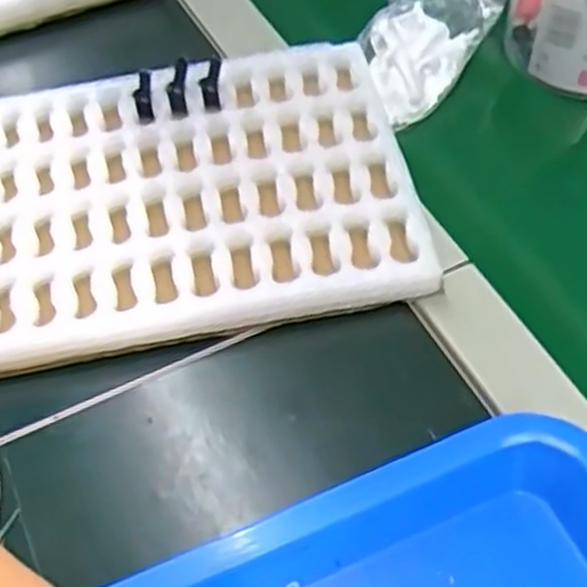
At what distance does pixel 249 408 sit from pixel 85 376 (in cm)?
9.2

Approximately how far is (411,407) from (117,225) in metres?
0.192

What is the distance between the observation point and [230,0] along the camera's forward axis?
24.38 inches

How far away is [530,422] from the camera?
1.119ft

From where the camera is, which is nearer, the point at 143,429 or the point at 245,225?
the point at 143,429

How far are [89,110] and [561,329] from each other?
1.293 feet

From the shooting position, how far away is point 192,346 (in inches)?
16.09

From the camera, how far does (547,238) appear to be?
0.616 meters

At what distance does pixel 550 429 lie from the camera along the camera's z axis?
338 mm

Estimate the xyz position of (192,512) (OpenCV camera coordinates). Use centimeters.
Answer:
(-4.6, 9.8, 36.0)

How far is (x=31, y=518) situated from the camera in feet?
1.183

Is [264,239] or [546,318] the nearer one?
[264,239]

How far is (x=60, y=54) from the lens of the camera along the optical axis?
1.921 ft

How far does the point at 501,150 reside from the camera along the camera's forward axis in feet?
1.900

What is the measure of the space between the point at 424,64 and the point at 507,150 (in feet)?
0.349

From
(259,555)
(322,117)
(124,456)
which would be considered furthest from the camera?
(322,117)

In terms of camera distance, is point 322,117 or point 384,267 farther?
point 322,117

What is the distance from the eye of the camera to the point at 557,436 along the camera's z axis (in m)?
0.338

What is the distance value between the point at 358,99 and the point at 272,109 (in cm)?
5.1

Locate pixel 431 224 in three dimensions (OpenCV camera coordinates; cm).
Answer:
(7.3, -3.6, 43.5)

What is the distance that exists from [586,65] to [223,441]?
1.031 ft

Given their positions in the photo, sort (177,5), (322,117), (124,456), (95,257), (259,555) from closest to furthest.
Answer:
(259,555) → (124,456) → (95,257) → (322,117) → (177,5)

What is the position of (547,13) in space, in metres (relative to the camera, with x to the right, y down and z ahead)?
(0.148, -0.163, 0.489)
